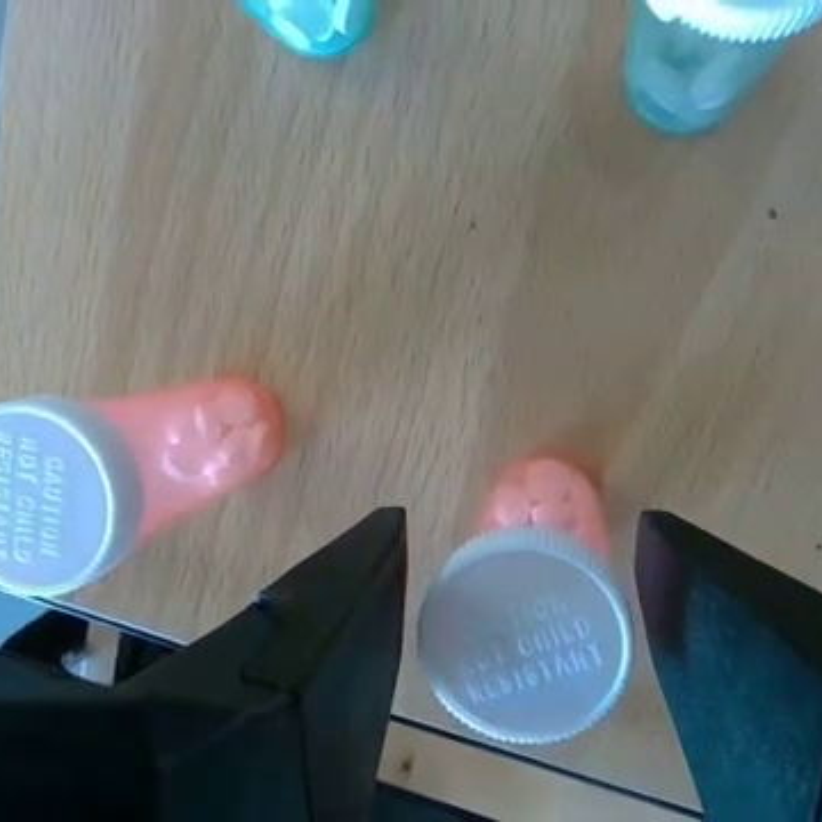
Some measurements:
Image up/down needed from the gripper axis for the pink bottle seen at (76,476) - Up
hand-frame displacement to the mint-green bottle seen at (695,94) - Right by 2.6 centimeters; up by 6.4 centimeters; forward by 3.1 centimeters
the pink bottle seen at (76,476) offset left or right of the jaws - Left by 6.1 centimeters
